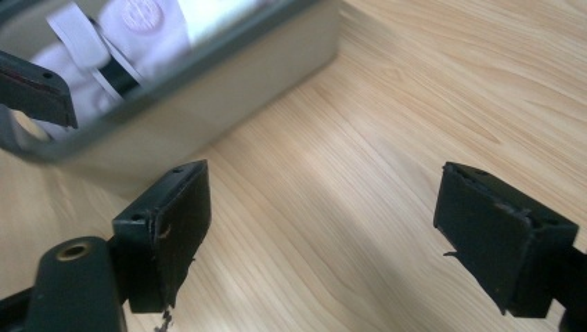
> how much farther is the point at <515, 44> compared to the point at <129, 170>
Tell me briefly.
The point at <515, 44> is farther by 0.043 m.
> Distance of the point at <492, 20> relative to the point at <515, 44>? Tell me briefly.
That's roughly 0.037 m.
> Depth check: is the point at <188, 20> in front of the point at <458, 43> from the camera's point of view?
Yes
